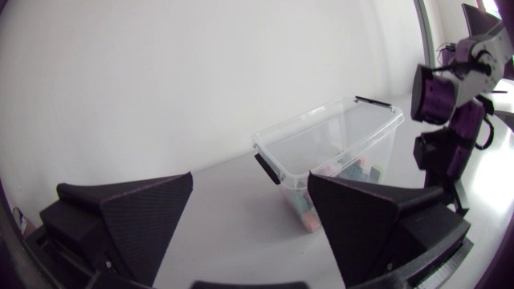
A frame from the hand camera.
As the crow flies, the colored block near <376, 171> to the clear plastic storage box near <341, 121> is 17 cm.
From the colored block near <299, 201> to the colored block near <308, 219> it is 6 cm.
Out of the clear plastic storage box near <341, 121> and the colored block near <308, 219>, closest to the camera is the colored block.
